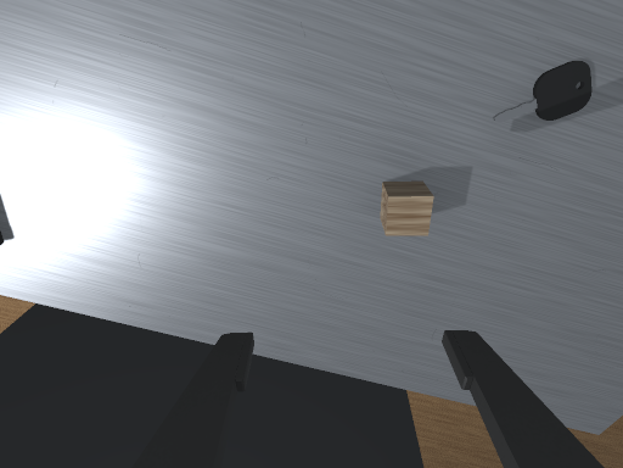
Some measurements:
the block at 405,209 camera range (meters) = 0.19
Distance (the block at 405,209, the key at 556,93) (meters) = 0.10
real distance point 602,51 to point 505,276 (meters) = 0.14
point 489,291 minus point 375,39 depth (meters) = 0.07
the key at 556,93 depth (from camera) (meters) = 0.18
point 607,293 vs point 577,11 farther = point 607,293
